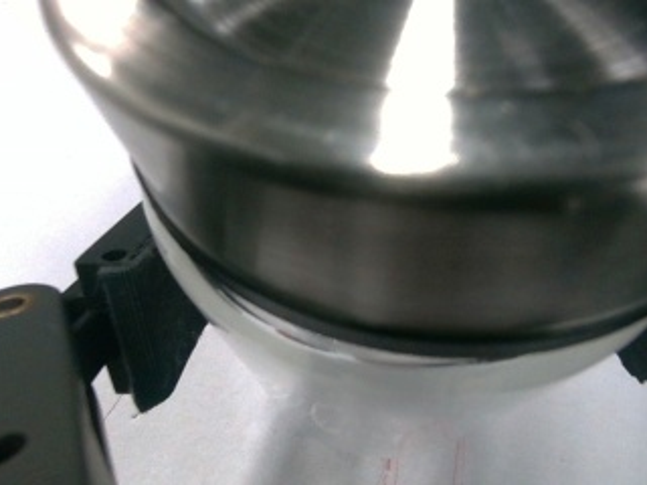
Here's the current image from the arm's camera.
### Find the distance between the surface at (x=27, y=314) and the surface at (x=112, y=421). I need it in cm.
10.1 cm.

### Find the distance between the surface at (x=548, y=407) and the surface at (x=47, y=219). I need it in cm.
21.6 cm.

### Find the distance between the surface at (x=98, y=277) and the surface at (x=178, y=457). I need it in cm.
9.8 cm.

### Nearer to camera: the surface at (x=548, y=407), or the surface at (x=98, y=277)?
The surface at (x=98, y=277).

### Estimate the distance from the camera to the surface at (x=178, y=457). I need it in cm.
14.9 cm.

### What margin of depth does the surface at (x=112, y=421) have over the surface at (x=96, y=265)? I need it in cm.
7.7 cm.

### depth of the surface at (x=47, y=219)
I need it in cm.
19.6 cm.

